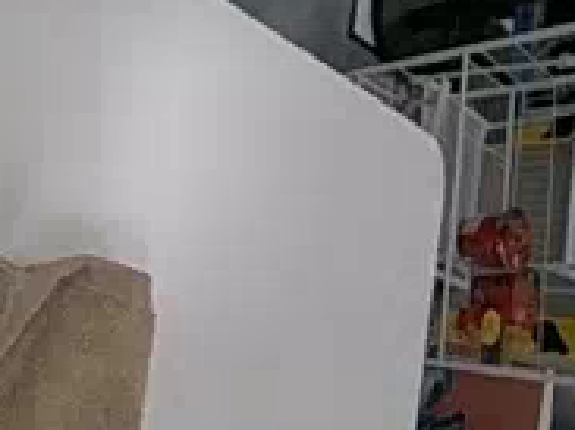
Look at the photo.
Quick one: depth of the spot at (350, 321)? Tell me briefly.
About 50 cm from the camera.
Is the spot at (501, 127) nearer to the camera than the spot at (240, 48), or the other way round? Tell me briefly.
The spot at (240, 48) is closer to the camera.
Which object, the spot at (554, 415) or the spot at (498, 343), has more distance to the camera? Tell me briefly.
the spot at (554, 415)
How do the spot at (111, 152) and the spot at (322, 161) compare, which is closer to the camera? Tell me briefly.
The spot at (111, 152) is closer to the camera.
how far away is the spot at (111, 152) from the spot at (350, 321)
Tell me briefly.
That's roughly 23 cm.
